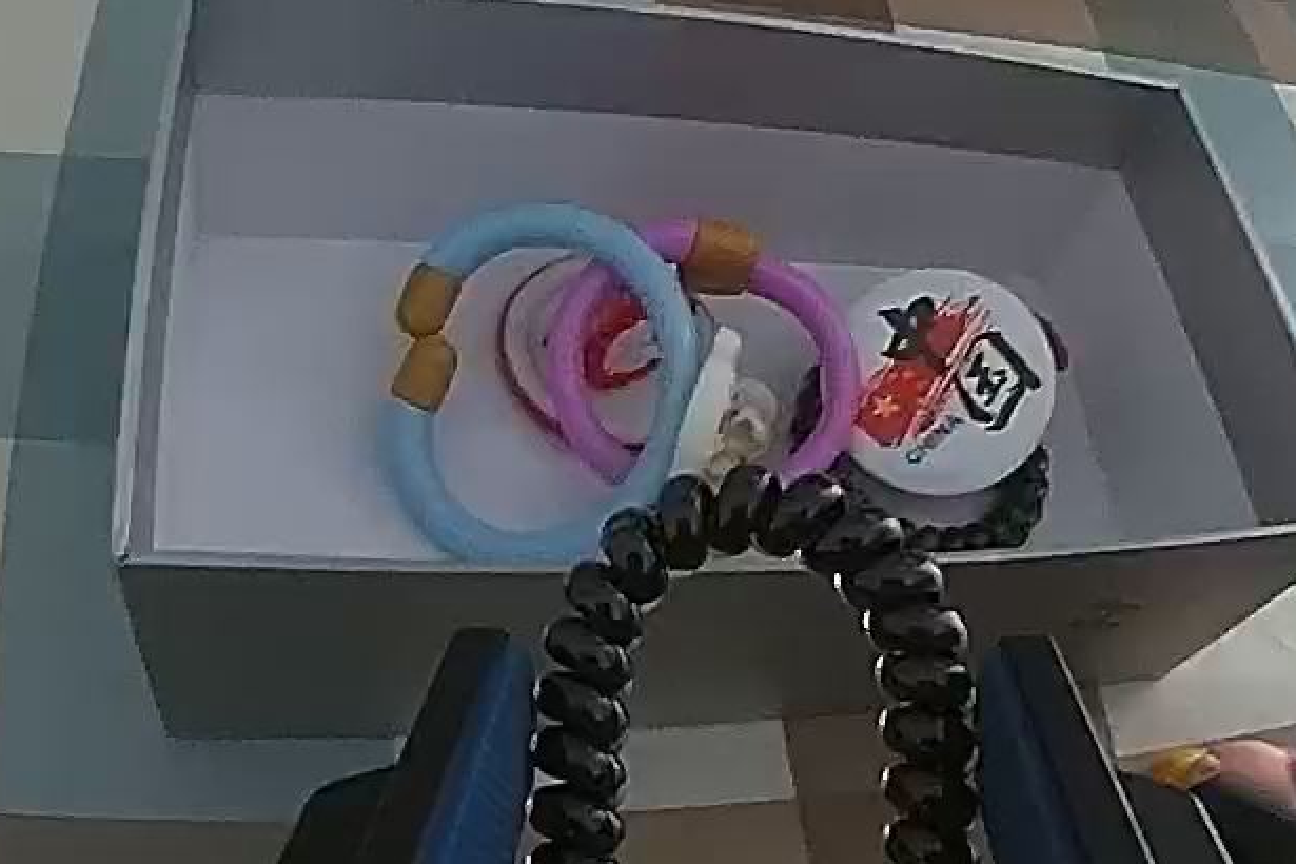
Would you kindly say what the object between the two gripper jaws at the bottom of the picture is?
A black beaded bracelet

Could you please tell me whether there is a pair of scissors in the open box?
No, there are no scissors to be seen in the box.

In the actual world, the grey box at column 725, row 637 is how far from the round white badge at column 947, row 380?
~7.9 cm

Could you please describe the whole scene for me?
A gripper with blue-lined jaws holds a string of shiny black beads at the front edge of an open box. Inside the box are a blue ring and a purple ring with golden-brown parts, a round white badge and some other small items. The box rests on a surface patterned with coloured patches.

How wide is the round white badge at column 947, row 380, so I know how far to open the claw?
~3.5 cm

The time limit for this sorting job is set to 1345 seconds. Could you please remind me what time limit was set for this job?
1345 seconds

